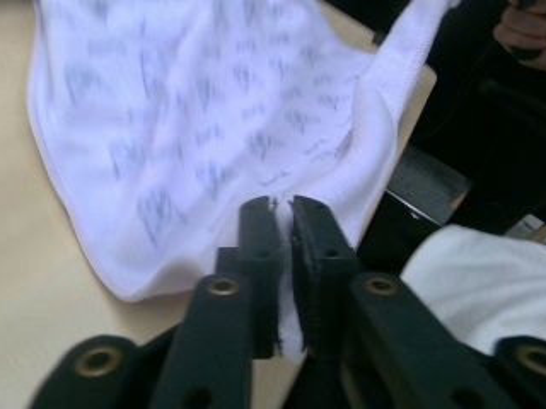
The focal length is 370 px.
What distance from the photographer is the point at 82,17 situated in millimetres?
225

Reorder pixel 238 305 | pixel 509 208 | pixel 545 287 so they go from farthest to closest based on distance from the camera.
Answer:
pixel 509 208 > pixel 545 287 > pixel 238 305

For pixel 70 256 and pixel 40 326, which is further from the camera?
pixel 70 256

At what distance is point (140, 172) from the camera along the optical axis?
7.28 inches

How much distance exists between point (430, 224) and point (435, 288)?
87mm

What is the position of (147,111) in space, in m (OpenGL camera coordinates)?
(-0.072, 0.053, -0.206)

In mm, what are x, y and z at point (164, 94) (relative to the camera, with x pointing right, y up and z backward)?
(-63, 64, -212)

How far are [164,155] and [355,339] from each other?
0.147 metres

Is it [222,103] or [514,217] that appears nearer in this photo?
[222,103]

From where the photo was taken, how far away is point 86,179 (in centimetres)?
17.9

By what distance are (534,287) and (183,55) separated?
31.2cm

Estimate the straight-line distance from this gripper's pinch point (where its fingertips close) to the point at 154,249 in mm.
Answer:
77

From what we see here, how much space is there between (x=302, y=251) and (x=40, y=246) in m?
0.142

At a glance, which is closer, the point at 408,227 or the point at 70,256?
the point at 70,256

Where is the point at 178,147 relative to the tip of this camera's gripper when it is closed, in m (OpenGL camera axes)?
(-0.052, 0.038, -0.080)

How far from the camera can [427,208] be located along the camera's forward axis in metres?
1.413

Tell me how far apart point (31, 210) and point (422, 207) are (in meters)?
1.405

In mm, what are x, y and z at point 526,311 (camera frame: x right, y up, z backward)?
(185, -78, -283)

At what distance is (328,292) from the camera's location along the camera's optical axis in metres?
0.077

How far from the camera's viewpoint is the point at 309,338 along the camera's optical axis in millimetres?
80

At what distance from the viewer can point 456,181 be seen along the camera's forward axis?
1579mm

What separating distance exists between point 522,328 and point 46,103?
34.2cm

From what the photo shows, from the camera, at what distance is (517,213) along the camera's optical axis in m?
0.482

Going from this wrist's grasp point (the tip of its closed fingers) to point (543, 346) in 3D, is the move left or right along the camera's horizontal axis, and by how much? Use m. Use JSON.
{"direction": "right", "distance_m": 0.039}

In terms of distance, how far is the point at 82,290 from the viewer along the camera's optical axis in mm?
163

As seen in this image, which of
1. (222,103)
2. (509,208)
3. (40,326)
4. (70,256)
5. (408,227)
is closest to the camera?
(40,326)

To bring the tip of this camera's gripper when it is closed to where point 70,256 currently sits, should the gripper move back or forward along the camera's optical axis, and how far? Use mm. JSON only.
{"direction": "forward", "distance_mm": 56}
